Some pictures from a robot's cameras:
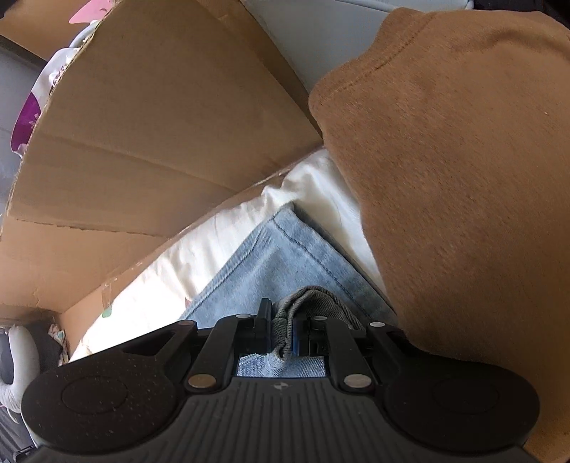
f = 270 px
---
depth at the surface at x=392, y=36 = 9 centimetres
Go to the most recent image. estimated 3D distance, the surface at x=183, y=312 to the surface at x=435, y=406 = 21 centimetres
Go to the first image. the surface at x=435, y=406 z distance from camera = 4 centimetres
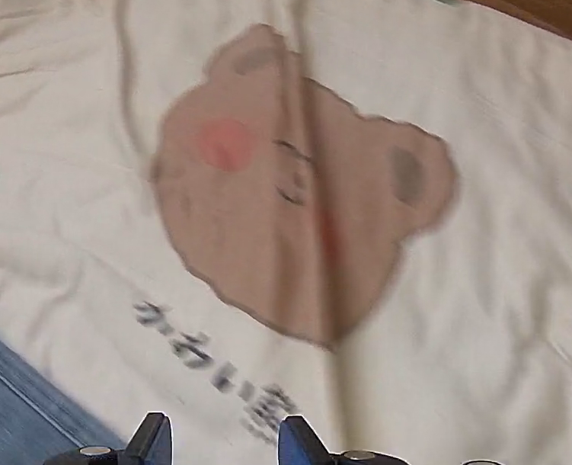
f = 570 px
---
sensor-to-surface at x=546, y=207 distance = 29 centimetres
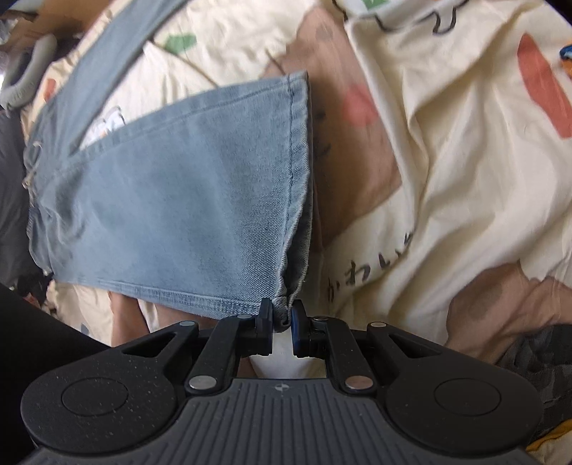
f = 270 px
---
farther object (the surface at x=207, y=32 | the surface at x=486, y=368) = the surface at x=207, y=32
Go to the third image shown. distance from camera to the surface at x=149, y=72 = 29 centimetres
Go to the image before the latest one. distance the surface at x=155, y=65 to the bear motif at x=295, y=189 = 15 centimetres
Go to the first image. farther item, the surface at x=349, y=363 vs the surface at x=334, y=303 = the surface at x=334, y=303
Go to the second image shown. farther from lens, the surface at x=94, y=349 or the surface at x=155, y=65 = the surface at x=155, y=65
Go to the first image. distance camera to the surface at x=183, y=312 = 22 centimetres
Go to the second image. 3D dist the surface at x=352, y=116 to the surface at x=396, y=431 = 19 centimetres
